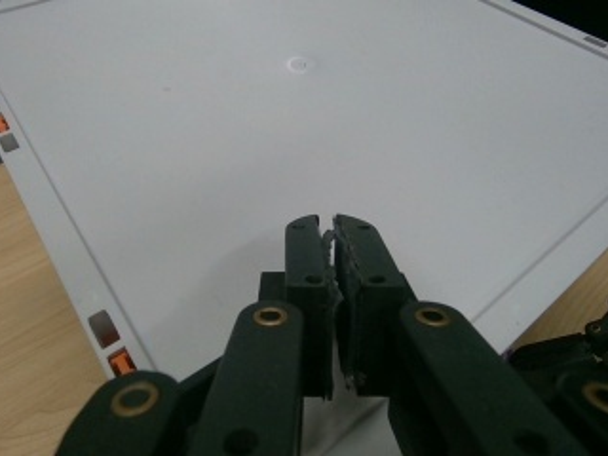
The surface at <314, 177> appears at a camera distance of 5.4 in.
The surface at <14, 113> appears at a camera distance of 5.8 in.
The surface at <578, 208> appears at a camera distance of 5.3 in.
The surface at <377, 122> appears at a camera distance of 6.2 in.
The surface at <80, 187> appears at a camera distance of 5.0 in.
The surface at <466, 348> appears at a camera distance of 2.4 in.
